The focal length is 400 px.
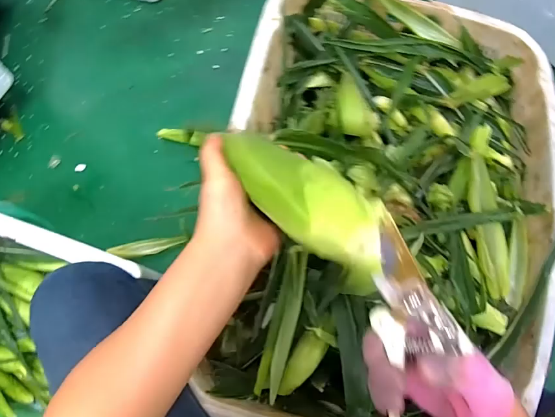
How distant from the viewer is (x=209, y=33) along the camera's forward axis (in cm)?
107.0

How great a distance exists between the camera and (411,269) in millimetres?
272

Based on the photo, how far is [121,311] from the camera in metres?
0.34

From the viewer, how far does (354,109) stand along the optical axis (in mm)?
569

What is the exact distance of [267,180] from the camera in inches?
12.29

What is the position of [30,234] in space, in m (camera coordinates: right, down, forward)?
(-0.431, 0.033, 0.602)

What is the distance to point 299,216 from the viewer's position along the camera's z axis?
0.911 ft

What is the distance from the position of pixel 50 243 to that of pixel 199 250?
0.43m

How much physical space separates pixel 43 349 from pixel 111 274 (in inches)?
4.23

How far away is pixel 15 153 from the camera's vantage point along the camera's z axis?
1.03 meters

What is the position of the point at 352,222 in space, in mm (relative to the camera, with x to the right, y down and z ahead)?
(50, 8, 261)

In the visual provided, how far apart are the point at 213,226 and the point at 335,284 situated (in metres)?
0.23

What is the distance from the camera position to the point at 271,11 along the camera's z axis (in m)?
0.58

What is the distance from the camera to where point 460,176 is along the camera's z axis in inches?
21.24

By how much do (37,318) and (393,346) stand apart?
1.067ft

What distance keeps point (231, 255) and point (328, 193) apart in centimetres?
9.7

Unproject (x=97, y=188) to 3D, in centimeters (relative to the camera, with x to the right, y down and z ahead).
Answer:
(-46.4, -6.2, 96.6)
